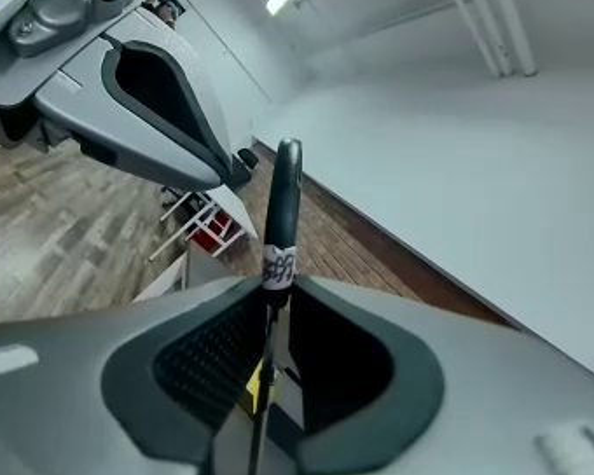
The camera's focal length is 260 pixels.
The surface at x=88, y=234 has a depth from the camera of 1.53 meters.
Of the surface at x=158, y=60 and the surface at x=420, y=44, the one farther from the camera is the surface at x=420, y=44.
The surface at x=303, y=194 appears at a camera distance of 2.43 meters.
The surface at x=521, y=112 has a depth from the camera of 1.10 meters.
